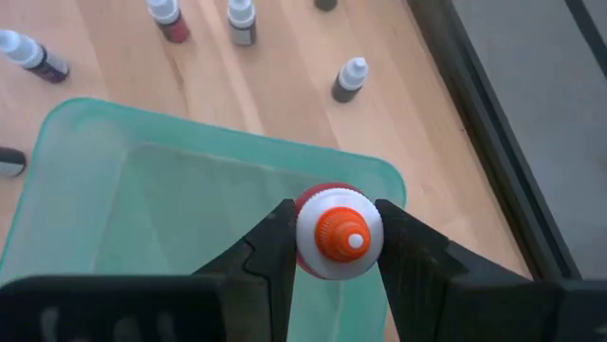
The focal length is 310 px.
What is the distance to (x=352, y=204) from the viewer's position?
10.5cm

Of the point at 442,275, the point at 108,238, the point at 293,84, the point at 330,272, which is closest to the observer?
the point at 442,275

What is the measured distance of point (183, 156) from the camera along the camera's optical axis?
0.731 ft

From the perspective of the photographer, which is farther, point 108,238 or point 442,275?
point 108,238

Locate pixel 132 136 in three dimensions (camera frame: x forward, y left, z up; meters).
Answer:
(0.219, 0.120, 0.024)

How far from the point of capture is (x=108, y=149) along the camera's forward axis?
0.709ft

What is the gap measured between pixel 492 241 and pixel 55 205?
30.4cm

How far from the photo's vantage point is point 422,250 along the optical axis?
0.072 metres

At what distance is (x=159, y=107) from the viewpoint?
0.745 feet

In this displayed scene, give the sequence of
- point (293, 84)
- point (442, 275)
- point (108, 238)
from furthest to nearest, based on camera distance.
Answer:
point (293, 84)
point (108, 238)
point (442, 275)

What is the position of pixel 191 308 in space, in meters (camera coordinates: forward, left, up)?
(0.036, 0.013, -0.016)

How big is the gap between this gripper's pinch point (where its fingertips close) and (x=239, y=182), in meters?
0.128

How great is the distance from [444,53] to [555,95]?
640 millimetres

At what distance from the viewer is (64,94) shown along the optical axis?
0.222m

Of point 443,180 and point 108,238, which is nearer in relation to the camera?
point 108,238

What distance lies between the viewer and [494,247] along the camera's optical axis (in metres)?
0.245

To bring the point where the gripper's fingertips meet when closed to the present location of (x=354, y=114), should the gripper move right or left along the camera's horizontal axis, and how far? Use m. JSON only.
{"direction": "right", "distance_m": 0.031}

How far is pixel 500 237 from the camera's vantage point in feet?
0.810

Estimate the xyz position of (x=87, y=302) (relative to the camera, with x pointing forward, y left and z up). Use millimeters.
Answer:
(36, 25, -15)

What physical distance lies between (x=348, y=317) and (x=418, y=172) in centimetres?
12.2

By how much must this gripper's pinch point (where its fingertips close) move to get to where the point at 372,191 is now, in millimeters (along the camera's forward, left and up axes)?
(78, -31, 6)

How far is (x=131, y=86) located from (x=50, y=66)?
1.94 inches

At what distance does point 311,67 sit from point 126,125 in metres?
0.142

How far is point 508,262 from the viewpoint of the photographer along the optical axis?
0.801 feet

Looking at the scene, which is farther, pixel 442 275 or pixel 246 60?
pixel 246 60

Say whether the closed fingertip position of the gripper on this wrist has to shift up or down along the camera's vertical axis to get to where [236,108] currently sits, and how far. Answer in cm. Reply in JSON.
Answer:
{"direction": "up", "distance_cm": 6.5}
